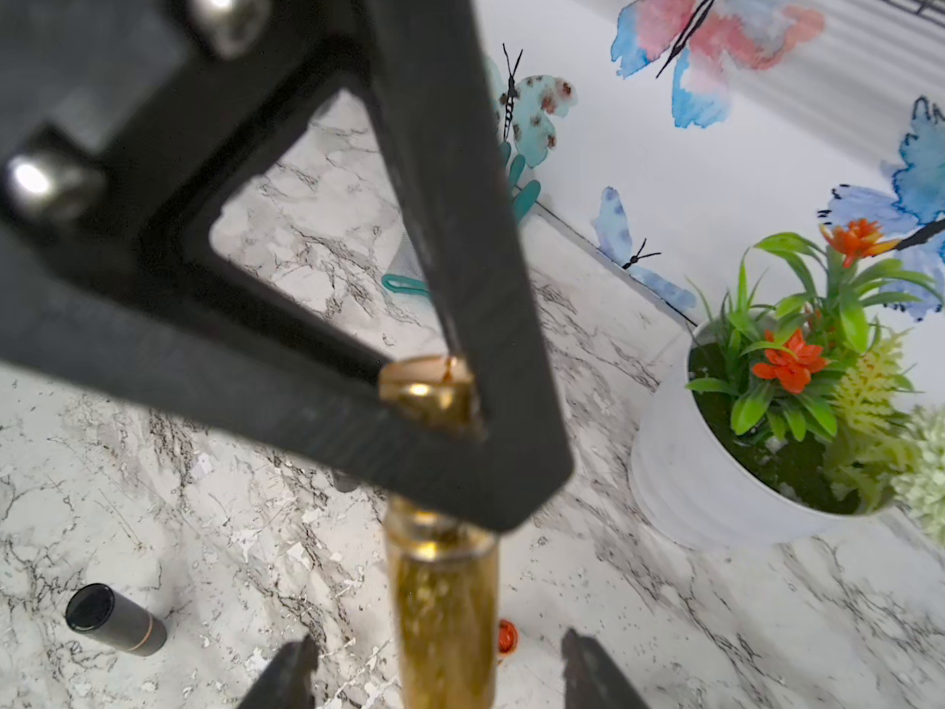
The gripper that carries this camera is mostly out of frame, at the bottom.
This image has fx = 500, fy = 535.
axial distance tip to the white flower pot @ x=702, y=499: 169 mm
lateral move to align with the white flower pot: right 157 mm
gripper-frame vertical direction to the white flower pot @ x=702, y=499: down
